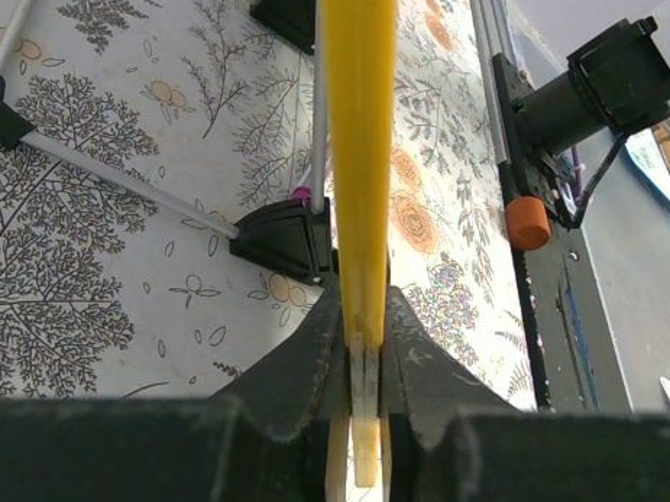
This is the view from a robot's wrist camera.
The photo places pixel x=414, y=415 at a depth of 7.3 centimetres.
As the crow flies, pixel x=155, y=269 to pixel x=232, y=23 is 15.8 centimetres.
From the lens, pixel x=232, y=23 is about 31.7 centimetres away.
